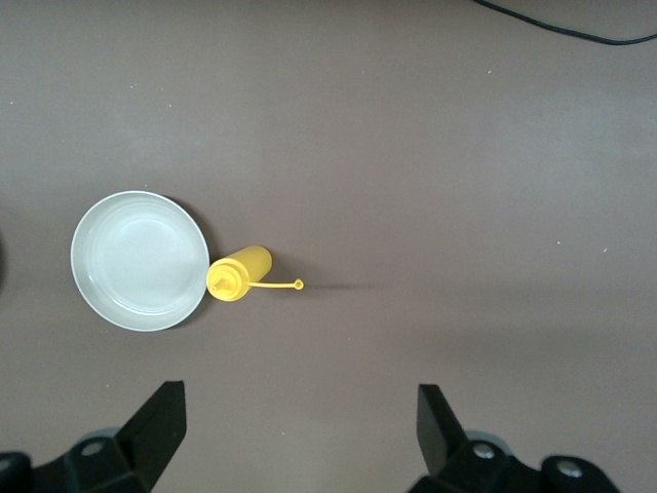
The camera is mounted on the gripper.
How far is point <188, 281> from where the picture was taken in cm?
Answer: 56.6 centimeters.
Point <575, 465> vs point <62, 151>, which is nearer the lens?
Answer: Point <575, 465>.
What is the true 3D distance from point <226, 218> to point <456, 400> in cm?
Answer: 42.7 centimeters.
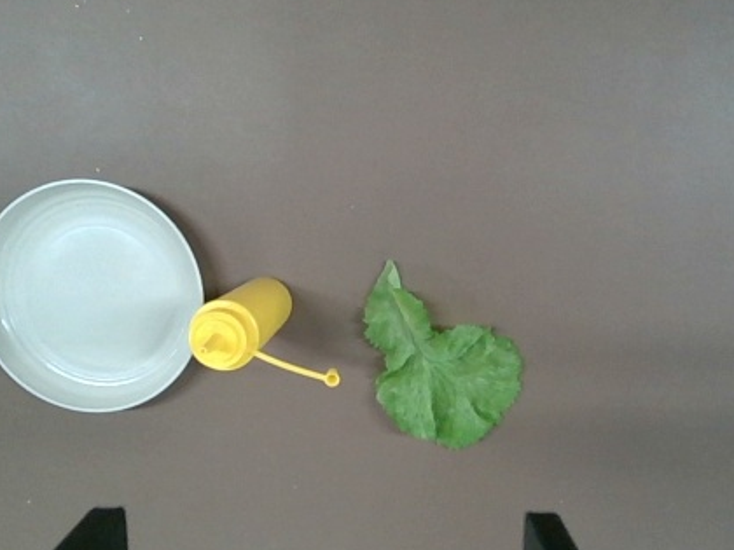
How far is point <243, 468> from where the picture was taken in cm?
Answer: 60.7 centimeters.
What is the true 3D distance from point <540, 128> to point <643, 386> in cm?
Answer: 23.8 centimeters.
